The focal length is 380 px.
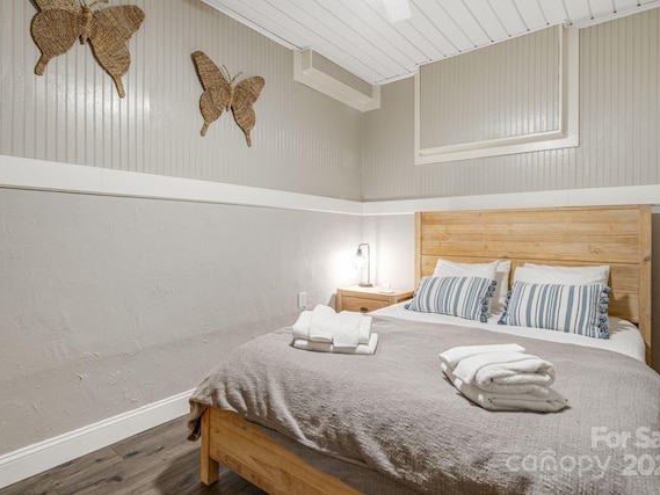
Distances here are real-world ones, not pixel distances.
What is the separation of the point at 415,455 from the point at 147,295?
1729 millimetres

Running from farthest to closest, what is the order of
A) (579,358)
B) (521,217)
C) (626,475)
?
1. (521,217)
2. (579,358)
3. (626,475)

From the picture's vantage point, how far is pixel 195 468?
184cm

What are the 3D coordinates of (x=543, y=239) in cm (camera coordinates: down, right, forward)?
(-6, 155, 271)

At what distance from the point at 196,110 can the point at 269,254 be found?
111 centimetres

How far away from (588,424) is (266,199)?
2.34 meters

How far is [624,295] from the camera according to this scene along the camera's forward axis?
241 centimetres

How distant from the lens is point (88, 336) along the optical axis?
6.48ft

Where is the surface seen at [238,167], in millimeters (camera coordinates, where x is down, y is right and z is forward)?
(-562, -642, 2684)

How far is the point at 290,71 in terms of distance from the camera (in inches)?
120

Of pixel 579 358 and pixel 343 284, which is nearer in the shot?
pixel 579 358

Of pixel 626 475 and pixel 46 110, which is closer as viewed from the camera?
pixel 626 475

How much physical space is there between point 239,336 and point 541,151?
2.61m

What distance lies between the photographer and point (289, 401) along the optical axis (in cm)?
146

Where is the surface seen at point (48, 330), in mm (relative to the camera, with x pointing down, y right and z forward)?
(397, -1339, 1842)

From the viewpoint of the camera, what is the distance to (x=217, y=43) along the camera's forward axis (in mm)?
2529

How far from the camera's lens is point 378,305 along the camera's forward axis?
3.22m

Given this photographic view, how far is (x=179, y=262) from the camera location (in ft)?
7.71

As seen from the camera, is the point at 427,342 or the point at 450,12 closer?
the point at 427,342

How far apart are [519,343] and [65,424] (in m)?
2.24

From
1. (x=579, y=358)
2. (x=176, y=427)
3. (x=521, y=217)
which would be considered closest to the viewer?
(x=579, y=358)

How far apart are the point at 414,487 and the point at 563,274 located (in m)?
1.88

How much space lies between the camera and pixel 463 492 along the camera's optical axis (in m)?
1.04
